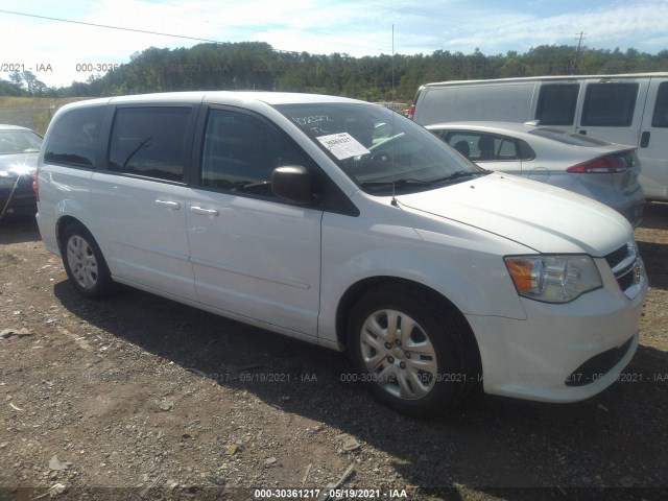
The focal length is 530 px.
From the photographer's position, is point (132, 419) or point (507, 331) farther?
point (132, 419)

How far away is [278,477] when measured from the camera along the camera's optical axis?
8.25 ft

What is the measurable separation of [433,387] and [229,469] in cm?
110

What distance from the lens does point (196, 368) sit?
3549 mm

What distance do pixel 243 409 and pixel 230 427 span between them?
17 cm

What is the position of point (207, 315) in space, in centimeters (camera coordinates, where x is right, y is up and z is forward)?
(-106, -55, 441)

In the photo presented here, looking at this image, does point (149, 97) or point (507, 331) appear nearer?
point (507, 331)

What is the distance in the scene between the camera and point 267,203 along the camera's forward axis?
3186mm

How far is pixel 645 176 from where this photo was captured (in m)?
7.13

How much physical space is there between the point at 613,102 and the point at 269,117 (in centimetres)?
591

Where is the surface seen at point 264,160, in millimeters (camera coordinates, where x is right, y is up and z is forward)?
(-432, 562, 3281)

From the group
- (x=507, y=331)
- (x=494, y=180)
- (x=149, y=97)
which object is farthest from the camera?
(x=149, y=97)

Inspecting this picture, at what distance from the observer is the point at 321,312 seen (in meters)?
3.06

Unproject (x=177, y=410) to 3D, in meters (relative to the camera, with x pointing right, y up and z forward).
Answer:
(-0.91, -0.94, 3.08)

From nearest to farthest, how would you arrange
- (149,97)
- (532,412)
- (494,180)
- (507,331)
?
1. (507,331)
2. (532,412)
3. (494,180)
4. (149,97)

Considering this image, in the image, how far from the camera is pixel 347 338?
3064 millimetres

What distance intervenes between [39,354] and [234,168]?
80.3 inches

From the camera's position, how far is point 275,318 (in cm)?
332

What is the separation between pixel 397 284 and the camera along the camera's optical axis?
2762mm

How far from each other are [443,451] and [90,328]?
3.01 m

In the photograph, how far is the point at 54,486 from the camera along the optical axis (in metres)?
2.52

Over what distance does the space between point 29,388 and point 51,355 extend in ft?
1.55
